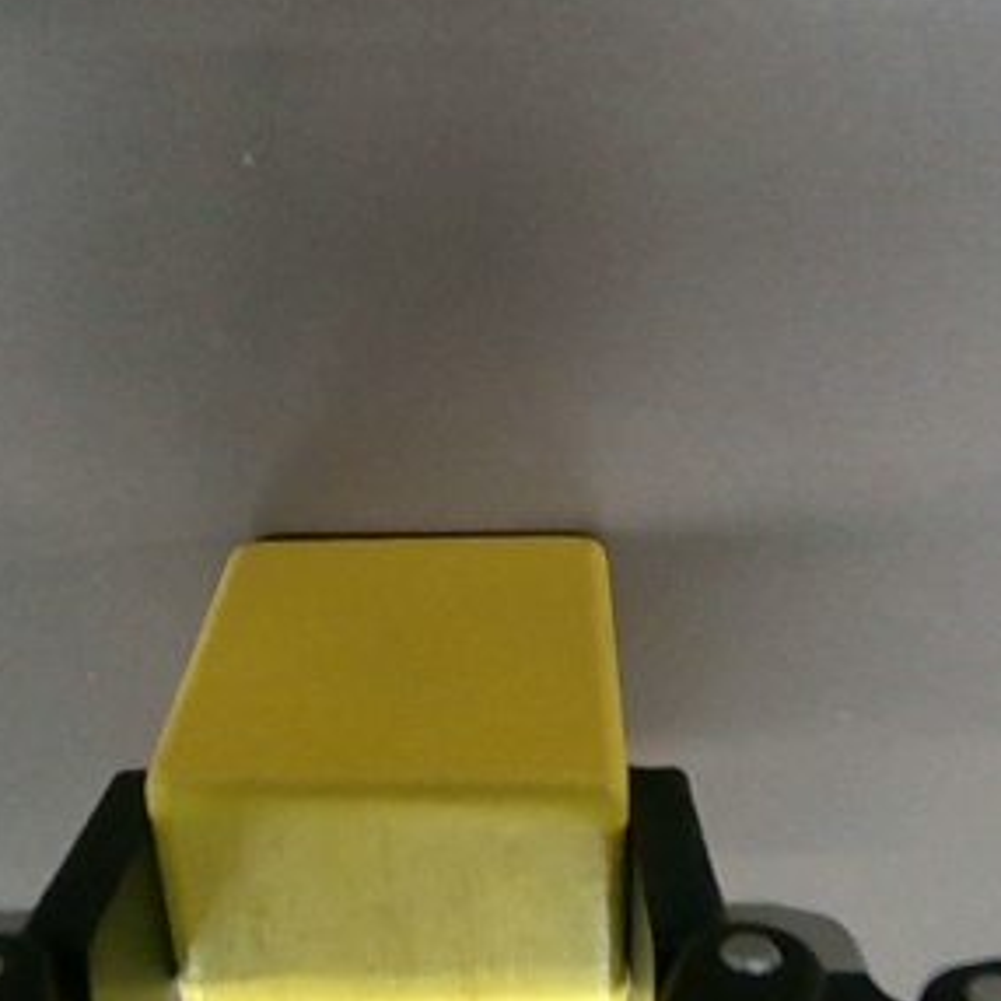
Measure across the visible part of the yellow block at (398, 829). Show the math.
Real size: about 4.8 cm
Edge pixels: (155, 829), (624, 829)
Size in pixels = 624 - 155 = 469 px
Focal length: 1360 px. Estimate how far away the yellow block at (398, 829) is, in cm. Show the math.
Distance from the camera = focal length * real size / size in pixels = 1360 * 4.8 / 469 = 13.9 cm
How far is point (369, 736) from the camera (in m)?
0.14
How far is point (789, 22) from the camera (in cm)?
15.0
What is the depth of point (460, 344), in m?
0.17
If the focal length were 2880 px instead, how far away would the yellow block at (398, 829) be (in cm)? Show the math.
Distance from the camera = focal length * real size / size in pixels = 2880 * 4.8 / 469 = 29.5 cm
